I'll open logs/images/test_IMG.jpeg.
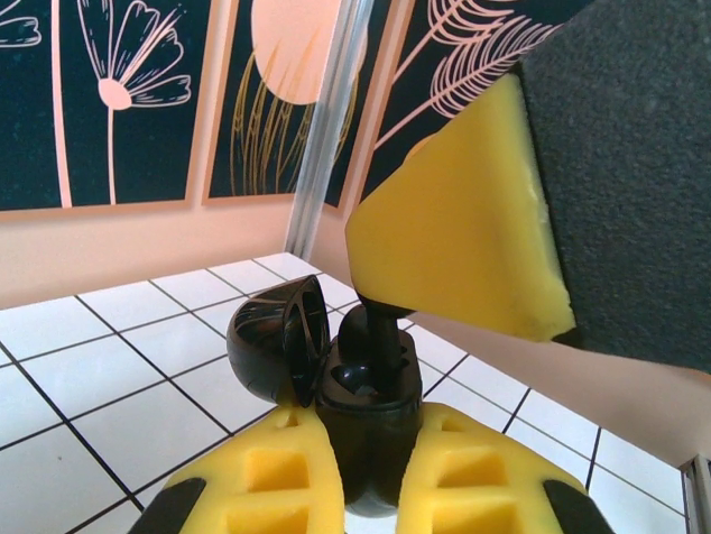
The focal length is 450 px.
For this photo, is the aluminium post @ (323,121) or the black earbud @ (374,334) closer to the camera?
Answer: The black earbud is closest.
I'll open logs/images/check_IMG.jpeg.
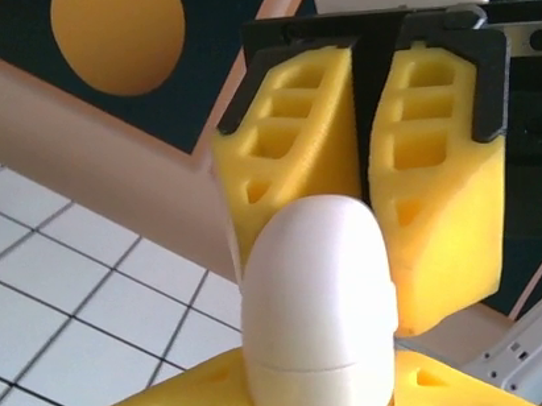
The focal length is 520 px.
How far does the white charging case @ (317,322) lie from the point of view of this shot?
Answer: Maybe 6.6 centimeters.
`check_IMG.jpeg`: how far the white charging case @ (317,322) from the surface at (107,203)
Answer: 75.0 centimeters
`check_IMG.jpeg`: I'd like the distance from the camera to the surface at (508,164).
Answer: The surface at (508,164) sits about 14.7 centimeters away.
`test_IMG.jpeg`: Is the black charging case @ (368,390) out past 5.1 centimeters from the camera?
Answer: Yep.
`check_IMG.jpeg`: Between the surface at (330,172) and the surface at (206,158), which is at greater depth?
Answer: The farther one is the surface at (206,158).
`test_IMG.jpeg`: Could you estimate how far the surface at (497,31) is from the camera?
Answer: Looks like 65.4 centimeters.
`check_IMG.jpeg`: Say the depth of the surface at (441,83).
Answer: Close to 11.7 centimeters.
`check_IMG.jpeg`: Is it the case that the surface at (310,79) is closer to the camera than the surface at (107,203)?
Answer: Yep.
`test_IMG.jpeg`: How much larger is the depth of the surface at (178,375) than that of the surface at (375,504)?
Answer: Roughly 39.0 centimeters farther from the camera.
